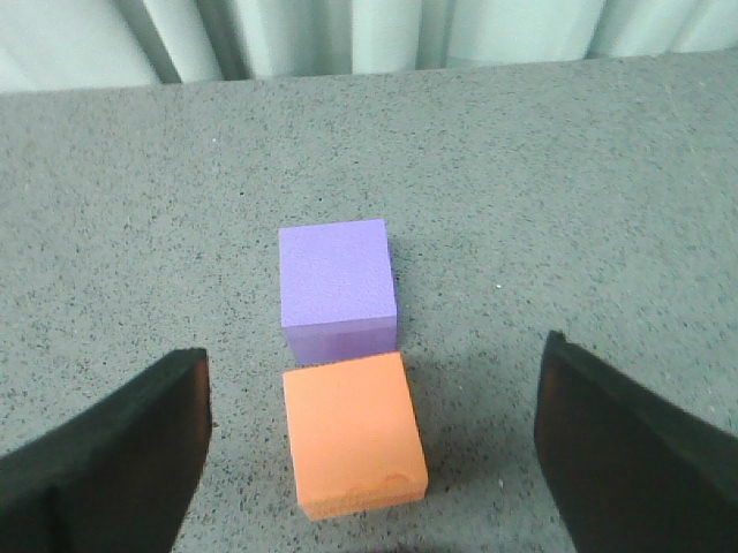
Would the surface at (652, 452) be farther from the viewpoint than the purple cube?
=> no
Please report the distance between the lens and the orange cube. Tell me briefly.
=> The orange cube lies at roughly 26.0 centimetres from the camera.
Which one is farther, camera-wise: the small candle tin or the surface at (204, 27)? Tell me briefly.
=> I don't see a small candle tin.
